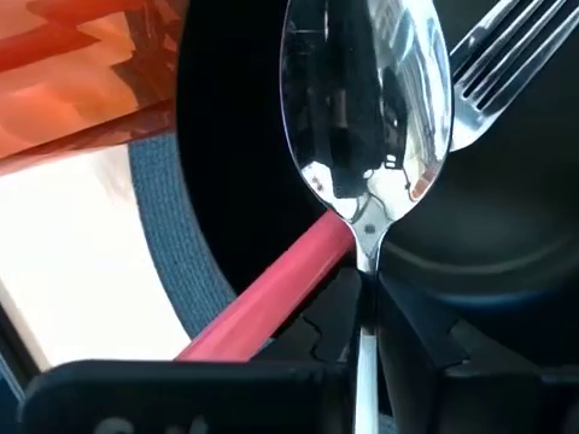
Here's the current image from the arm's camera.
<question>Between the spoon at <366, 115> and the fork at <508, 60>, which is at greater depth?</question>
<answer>I'd go with the fork.</answer>
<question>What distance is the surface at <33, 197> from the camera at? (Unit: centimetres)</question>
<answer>Its depth is about 32.5 centimetres.</answer>
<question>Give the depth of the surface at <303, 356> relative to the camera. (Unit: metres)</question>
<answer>The camera is 0.060 metres from the surface at <303, 356>.</answer>
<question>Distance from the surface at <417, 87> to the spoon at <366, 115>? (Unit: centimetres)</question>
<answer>Roughly 1.4 centimetres in a straight line.</answer>
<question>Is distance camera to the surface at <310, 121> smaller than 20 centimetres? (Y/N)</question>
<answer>Y.</answer>
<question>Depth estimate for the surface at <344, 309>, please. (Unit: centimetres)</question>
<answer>About 7.7 centimetres.</answer>
